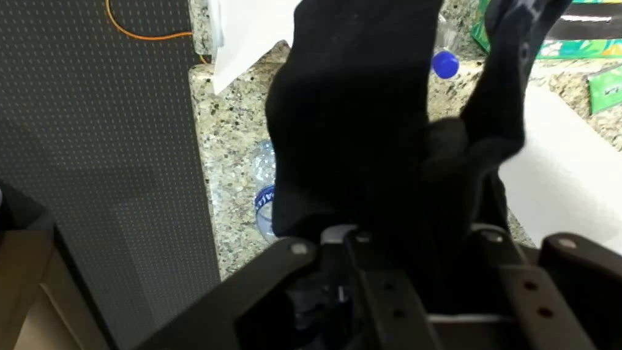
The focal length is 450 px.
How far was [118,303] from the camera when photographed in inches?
97.87

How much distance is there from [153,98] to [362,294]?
1.708m

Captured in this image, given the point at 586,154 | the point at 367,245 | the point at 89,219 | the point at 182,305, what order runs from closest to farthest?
the point at 367,245, the point at 586,154, the point at 89,219, the point at 182,305

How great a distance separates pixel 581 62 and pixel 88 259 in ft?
7.317

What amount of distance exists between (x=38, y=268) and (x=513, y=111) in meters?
2.153

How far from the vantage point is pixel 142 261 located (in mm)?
2277

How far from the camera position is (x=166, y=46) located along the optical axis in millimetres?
1545

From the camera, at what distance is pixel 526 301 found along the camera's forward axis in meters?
0.092

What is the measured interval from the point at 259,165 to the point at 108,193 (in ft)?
5.002

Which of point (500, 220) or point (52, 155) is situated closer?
point (500, 220)

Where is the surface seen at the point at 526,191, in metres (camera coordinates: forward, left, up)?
(0.581, -0.281, -0.022)

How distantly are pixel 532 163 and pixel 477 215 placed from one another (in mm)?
508

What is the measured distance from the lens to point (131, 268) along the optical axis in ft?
7.561

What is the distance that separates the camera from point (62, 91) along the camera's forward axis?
161.5 cm

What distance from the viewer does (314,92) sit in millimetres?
146

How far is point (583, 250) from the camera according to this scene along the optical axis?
117 millimetres

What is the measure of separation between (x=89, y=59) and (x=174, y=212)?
781mm

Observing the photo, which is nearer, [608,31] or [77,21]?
[608,31]

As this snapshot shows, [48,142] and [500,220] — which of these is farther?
[48,142]

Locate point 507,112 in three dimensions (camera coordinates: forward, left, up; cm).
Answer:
(12.7, -5.6, 1.8)

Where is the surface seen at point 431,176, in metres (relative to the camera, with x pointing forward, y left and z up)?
(0.129, -0.035, 0.000)

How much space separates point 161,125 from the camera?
5.742ft

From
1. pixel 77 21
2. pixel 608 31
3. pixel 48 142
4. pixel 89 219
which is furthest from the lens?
pixel 89 219
